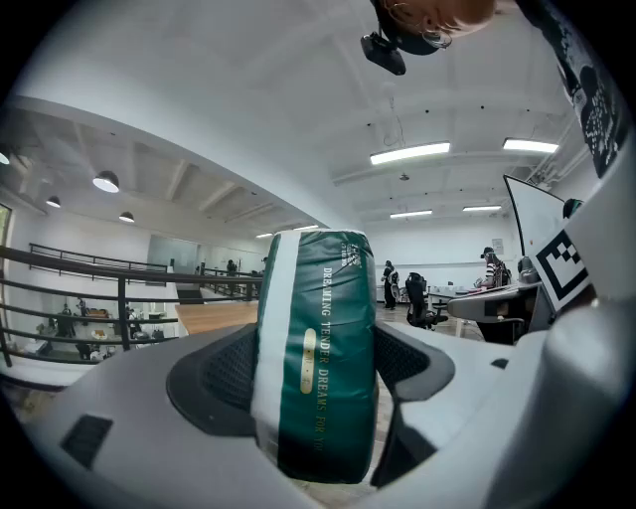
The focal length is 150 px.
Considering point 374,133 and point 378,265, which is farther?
point 378,265

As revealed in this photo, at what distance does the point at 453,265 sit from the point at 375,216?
10.930 feet

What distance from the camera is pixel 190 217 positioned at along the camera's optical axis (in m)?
4.703

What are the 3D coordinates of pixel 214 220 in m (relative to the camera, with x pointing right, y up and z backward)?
(-4.294, 1.323, -5.507)

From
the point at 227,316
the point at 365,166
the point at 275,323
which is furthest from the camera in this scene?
the point at 365,166

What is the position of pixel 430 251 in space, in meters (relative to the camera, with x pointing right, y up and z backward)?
(4.013, 0.024, -4.531)

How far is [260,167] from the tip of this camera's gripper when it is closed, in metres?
2.197

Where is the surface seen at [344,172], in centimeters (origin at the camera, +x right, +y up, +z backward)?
(69.6, 199.9, -348.4)

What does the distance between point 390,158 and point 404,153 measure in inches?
9.19

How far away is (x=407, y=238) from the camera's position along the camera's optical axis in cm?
498.1

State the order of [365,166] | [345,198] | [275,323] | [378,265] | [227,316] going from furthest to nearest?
[378,265], [345,198], [365,166], [227,316], [275,323]

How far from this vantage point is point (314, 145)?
8.912 feet

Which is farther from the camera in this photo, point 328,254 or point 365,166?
point 365,166

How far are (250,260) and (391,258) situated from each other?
5692mm

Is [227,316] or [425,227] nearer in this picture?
[227,316]

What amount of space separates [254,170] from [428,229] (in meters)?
5.674

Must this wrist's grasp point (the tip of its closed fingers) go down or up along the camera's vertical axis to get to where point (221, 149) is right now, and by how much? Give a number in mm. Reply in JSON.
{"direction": "up", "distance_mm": 1188}

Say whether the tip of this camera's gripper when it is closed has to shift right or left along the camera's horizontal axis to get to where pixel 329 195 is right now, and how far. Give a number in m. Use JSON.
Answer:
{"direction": "right", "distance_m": 0.299}

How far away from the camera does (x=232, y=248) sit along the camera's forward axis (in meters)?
6.023

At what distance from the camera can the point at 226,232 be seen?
5870 millimetres

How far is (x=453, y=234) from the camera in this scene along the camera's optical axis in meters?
4.200

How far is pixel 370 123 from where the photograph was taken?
6.842 ft

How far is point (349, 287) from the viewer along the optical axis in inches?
4.17

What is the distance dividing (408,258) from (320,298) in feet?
19.011

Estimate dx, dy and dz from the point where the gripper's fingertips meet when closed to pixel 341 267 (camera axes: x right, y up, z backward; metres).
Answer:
(0.011, 0.041, -0.001)

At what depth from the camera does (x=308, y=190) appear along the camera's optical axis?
274.2cm

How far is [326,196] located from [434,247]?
425.0cm
